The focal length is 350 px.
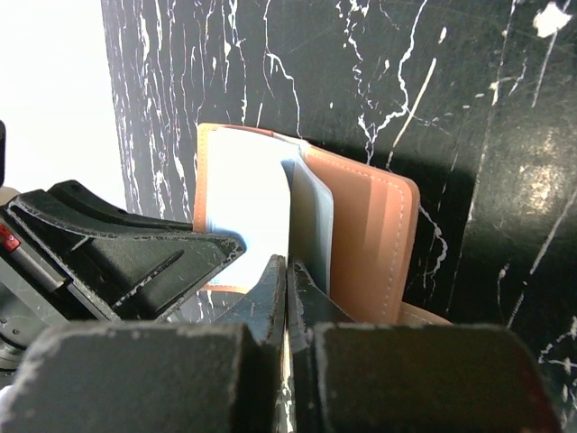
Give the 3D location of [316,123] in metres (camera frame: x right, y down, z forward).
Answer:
(0.010, -0.041, 0.149)

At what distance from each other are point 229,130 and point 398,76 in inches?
4.07

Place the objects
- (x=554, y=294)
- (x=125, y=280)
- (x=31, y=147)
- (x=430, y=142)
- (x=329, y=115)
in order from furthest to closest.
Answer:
(x=31, y=147) → (x=125, y=280) → (x=329, y=115) → (x=430, y=142) → (x=554, y=294)

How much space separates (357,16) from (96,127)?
22.49 inches

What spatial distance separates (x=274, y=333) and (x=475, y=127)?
0.075 meters

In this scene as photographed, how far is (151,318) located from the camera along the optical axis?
0.208 metres

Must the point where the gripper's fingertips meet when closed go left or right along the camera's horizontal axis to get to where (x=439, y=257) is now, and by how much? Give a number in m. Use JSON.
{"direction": "right", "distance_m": 0.048}

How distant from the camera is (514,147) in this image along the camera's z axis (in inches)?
3.44

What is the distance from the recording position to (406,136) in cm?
11.3

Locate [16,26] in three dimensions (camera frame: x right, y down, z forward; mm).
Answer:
(-384, -270, 488)

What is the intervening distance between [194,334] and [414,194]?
8.1 centimetres

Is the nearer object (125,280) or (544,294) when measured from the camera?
(544,294)

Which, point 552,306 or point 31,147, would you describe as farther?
point 31,147

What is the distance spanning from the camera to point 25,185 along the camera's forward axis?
54.9 centimetres

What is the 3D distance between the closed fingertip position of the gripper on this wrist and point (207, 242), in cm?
7.0

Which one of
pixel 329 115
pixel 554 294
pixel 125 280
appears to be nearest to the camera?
pixel 554 294

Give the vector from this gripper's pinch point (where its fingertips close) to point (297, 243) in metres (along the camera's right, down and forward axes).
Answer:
(0.004, -0.010, 0.000)

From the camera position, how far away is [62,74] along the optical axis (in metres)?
0.529

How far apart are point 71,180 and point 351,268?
0.635 feet

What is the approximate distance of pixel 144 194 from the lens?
468 mm

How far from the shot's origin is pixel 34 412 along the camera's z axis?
30mm

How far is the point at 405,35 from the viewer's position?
0.107 metres

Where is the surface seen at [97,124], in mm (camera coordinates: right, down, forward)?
(-317, -156, 572)

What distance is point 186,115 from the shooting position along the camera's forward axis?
0.281 meters

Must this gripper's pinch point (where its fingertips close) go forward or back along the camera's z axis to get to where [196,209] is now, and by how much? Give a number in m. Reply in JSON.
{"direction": "forward", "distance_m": 0.060}

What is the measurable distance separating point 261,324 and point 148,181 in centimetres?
40.1
